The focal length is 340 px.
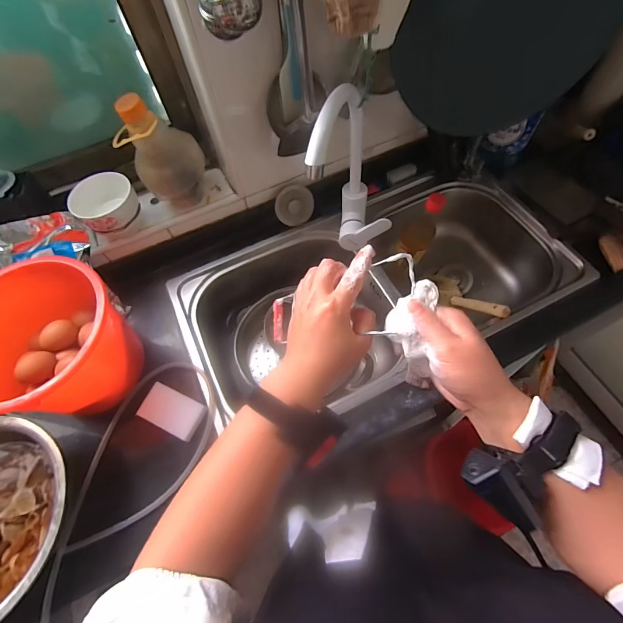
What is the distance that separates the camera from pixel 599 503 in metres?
0.266

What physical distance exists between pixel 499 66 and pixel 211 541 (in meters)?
0.689

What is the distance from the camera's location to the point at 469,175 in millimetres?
797

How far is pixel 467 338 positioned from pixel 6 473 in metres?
0.689

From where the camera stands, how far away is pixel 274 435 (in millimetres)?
319

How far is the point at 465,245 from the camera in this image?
0.901 m

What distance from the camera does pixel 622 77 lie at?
0.756 m

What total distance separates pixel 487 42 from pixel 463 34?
40mm

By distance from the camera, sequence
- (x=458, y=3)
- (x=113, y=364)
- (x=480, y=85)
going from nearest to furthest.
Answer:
(x=458, y=3), (x=480, y=85), (x=113, y=364)

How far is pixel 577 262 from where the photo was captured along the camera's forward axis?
2.240 feet

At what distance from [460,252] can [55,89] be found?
3.202 feet

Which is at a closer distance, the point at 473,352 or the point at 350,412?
the point at 473,352

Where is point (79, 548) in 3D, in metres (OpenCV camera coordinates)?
(-0.343, 0.350, 0.504)

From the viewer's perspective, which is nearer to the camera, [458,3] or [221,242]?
[458,3]

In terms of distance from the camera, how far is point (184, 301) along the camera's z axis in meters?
0.692

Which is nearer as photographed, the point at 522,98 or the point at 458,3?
the point at 458,3

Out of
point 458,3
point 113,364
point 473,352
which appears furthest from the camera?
point 113,364

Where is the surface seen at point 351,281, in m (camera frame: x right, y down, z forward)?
(0.039, -0.030, 0.335)

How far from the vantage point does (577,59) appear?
509 mm

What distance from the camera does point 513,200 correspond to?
76.5 cm

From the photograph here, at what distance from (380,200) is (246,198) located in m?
0.309

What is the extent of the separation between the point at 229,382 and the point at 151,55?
23.15 inches

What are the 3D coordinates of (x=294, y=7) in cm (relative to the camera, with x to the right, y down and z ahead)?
(-2.1, -36.7, 41.3)
